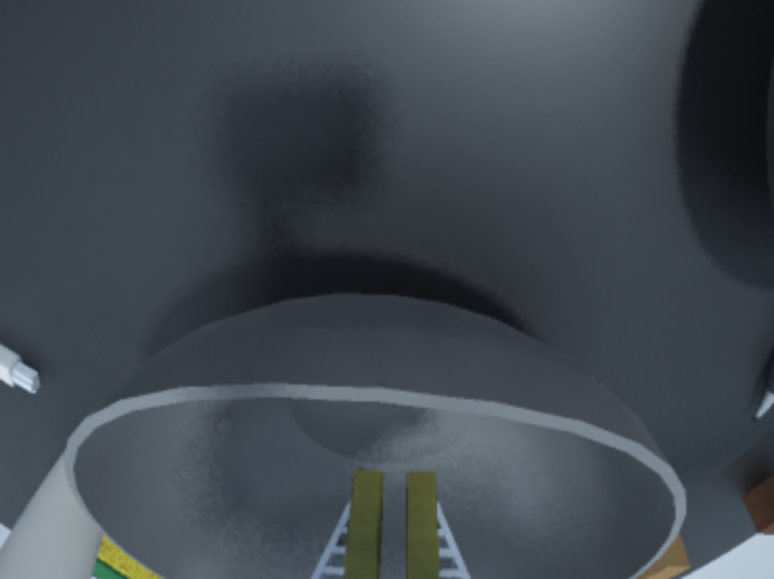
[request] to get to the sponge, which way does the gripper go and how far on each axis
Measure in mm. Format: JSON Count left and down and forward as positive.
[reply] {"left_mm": 265, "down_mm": 296, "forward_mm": 51}
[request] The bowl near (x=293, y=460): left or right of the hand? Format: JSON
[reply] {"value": "left"}
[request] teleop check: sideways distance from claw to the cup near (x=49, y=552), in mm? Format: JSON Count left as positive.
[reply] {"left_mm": 200}
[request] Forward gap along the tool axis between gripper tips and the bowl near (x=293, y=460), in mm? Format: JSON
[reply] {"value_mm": 59}
